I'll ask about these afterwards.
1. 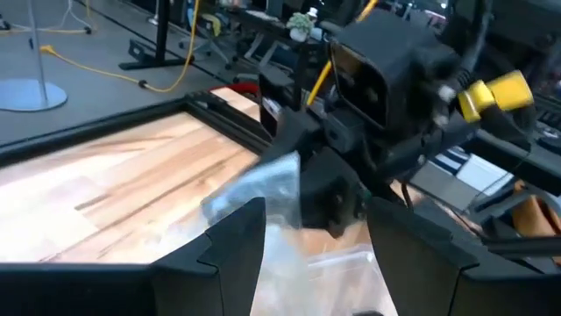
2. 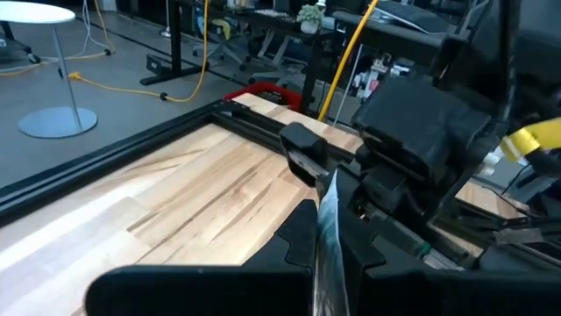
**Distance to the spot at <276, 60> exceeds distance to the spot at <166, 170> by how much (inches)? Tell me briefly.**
About 81.6 inches further away.

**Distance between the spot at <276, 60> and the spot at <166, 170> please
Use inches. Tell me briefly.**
Close to 89.1 inches.

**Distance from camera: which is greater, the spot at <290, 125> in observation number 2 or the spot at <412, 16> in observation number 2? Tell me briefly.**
The spot at <412, 16> in observation number 2 lies farther out.

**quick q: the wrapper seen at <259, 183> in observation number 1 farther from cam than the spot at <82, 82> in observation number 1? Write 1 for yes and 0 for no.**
0

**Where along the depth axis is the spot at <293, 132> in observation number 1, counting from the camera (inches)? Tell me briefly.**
Depth: 6.8 inches.

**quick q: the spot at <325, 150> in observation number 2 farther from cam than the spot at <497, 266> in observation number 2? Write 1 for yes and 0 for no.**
1

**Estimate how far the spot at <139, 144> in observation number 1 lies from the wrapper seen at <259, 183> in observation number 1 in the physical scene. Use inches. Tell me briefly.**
Just about 13.7 inches.

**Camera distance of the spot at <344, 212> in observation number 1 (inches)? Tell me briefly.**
6.1 inches.

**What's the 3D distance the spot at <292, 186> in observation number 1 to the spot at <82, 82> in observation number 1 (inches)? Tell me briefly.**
It comes to 94.7 inches.

